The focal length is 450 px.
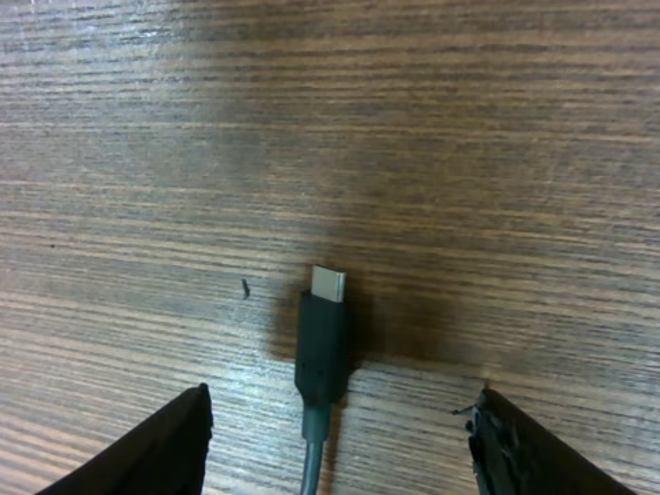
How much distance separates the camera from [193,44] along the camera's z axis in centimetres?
9.7

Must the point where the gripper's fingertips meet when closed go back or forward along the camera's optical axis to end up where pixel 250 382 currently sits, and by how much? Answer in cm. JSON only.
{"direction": "forward", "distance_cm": 2.1}

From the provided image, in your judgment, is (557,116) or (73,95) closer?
(557,116)

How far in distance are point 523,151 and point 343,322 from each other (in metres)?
0.05

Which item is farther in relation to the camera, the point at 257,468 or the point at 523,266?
the point at 257,468

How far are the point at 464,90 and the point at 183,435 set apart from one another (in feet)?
0.27

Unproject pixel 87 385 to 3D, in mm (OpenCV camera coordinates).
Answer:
(-73, 41, 135)

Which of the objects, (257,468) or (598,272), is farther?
(257,468)

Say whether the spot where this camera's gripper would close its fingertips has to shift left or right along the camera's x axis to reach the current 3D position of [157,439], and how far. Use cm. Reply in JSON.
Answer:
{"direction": "left", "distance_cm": 3.0}

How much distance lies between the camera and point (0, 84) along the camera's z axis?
116 millimetres

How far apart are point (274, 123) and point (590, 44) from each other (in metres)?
0.06

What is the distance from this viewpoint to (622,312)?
8.3 cm

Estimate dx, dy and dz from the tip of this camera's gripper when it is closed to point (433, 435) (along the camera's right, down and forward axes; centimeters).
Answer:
(2.1, 0.9, 0.8)

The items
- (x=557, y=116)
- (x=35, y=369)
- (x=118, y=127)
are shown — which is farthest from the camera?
(x=35, y=369)

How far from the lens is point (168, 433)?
7.3 centimetres

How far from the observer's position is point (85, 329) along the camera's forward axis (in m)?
0.13

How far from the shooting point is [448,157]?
8.6 centimetres

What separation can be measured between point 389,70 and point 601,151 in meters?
0.04

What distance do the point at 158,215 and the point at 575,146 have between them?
9.3 cm

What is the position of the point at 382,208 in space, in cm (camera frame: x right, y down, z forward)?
(1.1, -0.8, 9.3)

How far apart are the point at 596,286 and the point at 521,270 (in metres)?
0.01

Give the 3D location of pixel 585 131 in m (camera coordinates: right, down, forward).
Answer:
(0.046, -0.021, 0.078)

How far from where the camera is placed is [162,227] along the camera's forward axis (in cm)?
11.1

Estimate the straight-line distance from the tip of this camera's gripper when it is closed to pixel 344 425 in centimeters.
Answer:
1.8

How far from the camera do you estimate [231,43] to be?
0.308ft

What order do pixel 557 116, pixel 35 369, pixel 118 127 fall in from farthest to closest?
pixel 35 369 → pixel 118 127 → pixel 557 116

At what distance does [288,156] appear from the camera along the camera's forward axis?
0.10m
